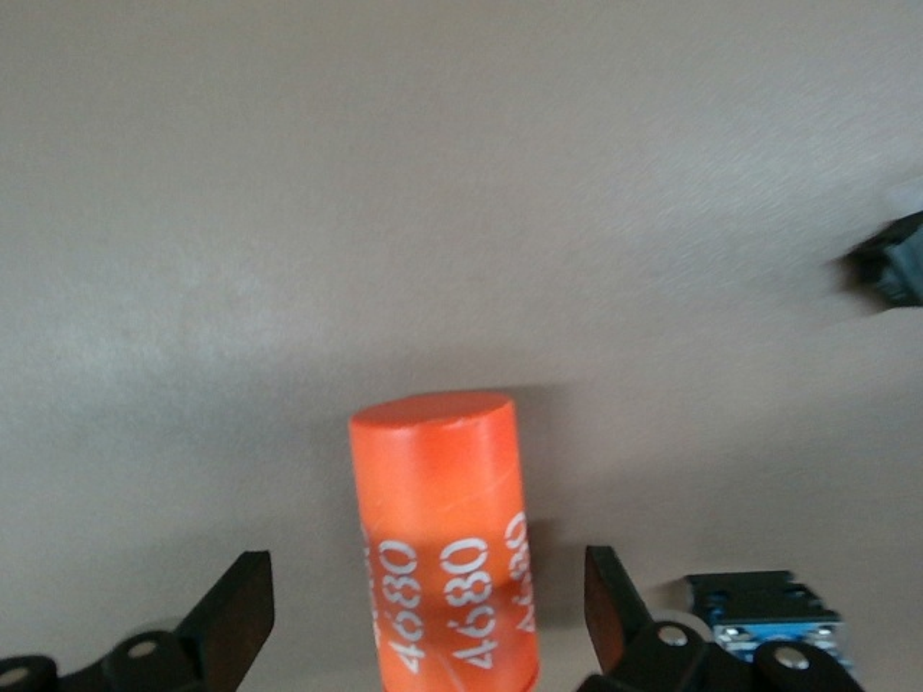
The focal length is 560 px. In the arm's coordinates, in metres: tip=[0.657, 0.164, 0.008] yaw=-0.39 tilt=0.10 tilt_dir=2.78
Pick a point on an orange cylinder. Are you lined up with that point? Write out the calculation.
Orange cylinder: at (434, 454)
Spot straight below the gripper: (430, 563)
Gap right in the picture ≈ 0.006 m
Gap up in the picture ≈ 0.039 m
Picture right, in the arm's axes = (cos(yaw), sin(yaw)) = (cos(-0.39), sin(-0.39)) = (0.925, -0.380)
Picture up, in the arm's axes = (-sin(yaw), cos(yaw)) = (0.380, 0.925)
Move = gap right × picture right + gap up × picture up = 0.006 × (0.925, -0.380) + 0.039 × (0.380, 0.925) = (0.020, 0.034) m
Target = tip + move = (0.657, 0.164) + (0.020, 0.034) = (0.677, 0.198) m
Length of the move = √(0.020² + 0.034²) = 0.039 m
Lined up (within 0.02 m)? 0.039 ≥ 0.02, so no
